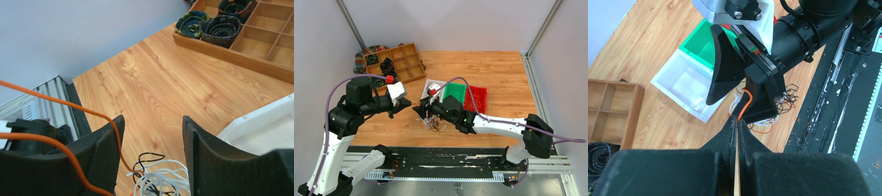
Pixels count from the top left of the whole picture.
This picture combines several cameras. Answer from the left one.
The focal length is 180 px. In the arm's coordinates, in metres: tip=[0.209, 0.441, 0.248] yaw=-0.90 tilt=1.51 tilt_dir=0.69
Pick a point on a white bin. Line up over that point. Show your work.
White bin: pixel (283, 126)
Spot straight below the gripper: (180, 179)
Gap right in the image ≈ 0.211 m
Gap up in the image ≈ 0.089 m
Image right, in the arm's axes = (cos(yaw), sin(yaw)) = (cos(-0.90), sin(-0.90)) = (0.622, -0.783)
Image up, in the arm's axes = (-sin(yaw), cos(yaw)) = (0.783, 0.622)
Move = gap right × image right + gap up × image up = 0.211 × (0.622, -0.783) + 0.089 × (0.783, 0.622) = (0.201, -0.110) m
New position = tip + move = (0.209, 0.441) + (0.201, -0.110) = (0.410, 0.331) m
Length of the move = √(0.201² + (-0.110)²) = 0.229 m
Lined up before the move (within 0.02 m)? 0.229 ≥ 0.02, so no
